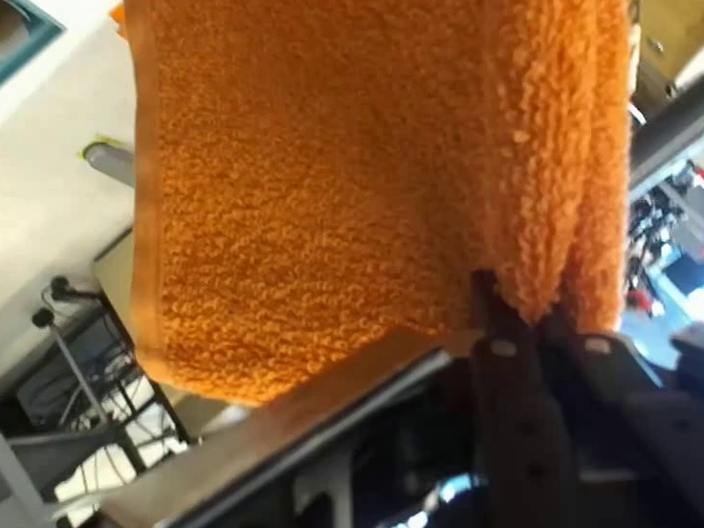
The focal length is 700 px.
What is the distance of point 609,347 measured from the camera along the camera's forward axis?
12.4cm

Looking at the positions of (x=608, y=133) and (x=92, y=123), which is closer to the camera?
(x=608, y=133)

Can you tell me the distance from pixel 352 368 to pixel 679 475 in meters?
0.052

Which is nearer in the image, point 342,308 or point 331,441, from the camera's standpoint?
point 331,441

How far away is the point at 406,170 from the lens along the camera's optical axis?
6.50 inches

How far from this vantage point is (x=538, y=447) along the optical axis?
90 millimetres

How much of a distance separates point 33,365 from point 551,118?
2544 mm

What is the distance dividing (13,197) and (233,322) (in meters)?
1.707

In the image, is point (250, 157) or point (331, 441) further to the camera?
point (250, 157)

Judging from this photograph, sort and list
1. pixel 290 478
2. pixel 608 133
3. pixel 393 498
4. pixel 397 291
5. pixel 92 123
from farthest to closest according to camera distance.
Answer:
pixel 92 123 > pixel 397 291 > pixel 608 133 > pixel 393 498 > pixel 290 478

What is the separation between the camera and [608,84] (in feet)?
0.465

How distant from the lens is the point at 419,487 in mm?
123

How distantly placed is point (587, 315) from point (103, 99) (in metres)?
1.632

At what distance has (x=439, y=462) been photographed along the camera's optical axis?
4.94 inches

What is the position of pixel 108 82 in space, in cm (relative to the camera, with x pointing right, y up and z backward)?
(-53.0, 39.8, -157.3)

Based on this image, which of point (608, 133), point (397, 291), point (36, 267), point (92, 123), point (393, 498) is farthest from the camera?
point (36, 267)

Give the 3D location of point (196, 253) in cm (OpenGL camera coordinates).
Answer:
(-3.9, 0.3, -18.3)

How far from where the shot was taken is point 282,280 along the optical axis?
177 millimetres

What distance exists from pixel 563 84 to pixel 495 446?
0.077 m

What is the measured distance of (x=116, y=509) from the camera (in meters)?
0.084

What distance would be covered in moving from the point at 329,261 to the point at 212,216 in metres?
0.033

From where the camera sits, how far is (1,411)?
7.959ft

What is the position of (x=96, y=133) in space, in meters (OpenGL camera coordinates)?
(-0.595, 0.307, -1.686)
